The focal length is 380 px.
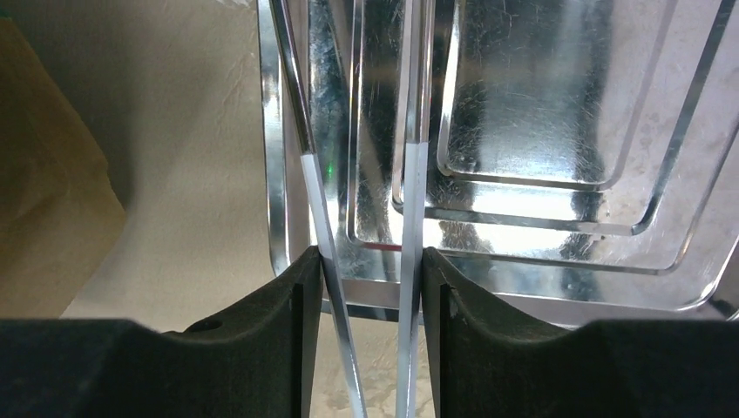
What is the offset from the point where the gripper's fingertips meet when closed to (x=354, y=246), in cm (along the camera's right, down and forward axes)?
(-1.1, 0.2, 6.0)

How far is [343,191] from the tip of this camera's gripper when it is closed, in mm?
58

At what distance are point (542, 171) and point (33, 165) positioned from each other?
26.1 cm

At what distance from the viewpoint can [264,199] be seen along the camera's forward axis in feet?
0.67

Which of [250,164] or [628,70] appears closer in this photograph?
[628,70]

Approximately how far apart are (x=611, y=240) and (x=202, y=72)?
0.22m

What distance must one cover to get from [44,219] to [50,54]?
8.5 cm

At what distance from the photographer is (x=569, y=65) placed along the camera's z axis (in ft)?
0.54

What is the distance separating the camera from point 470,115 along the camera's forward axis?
177 mm

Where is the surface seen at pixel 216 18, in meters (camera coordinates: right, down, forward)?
(-0.074, -0.090, 0.172)

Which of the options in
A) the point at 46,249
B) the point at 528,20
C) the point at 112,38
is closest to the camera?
the point at 528,20

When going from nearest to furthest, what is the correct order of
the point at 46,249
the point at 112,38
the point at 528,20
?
the point at 528,20, the point at 112,38, the point at 46,249

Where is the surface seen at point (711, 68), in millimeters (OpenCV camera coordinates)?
(144, -63, 160)

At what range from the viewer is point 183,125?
194mm

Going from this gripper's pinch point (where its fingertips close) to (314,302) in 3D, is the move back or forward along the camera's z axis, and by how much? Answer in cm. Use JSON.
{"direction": "back", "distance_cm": 3.2}

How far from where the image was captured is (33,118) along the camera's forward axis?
0.19 m

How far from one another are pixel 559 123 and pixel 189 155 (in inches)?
7.37

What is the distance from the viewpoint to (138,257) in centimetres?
22.9

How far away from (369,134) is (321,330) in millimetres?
127

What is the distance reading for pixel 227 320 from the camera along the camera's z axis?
77 mm

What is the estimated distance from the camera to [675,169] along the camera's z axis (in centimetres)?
17.7

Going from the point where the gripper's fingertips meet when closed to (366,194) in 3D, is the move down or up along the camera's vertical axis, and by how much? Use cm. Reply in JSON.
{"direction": "up", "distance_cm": 2.6}

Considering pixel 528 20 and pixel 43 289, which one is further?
pixel 43 289

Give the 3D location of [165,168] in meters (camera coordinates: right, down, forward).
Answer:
(-0.116, -0.025, 0.204)

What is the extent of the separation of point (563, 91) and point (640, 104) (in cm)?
3.5

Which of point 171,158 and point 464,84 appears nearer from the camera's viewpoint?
point 464,84

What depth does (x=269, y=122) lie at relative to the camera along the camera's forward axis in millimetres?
184
